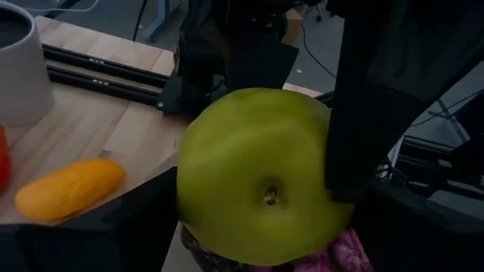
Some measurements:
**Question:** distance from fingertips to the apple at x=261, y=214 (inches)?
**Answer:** 1.0 inches.

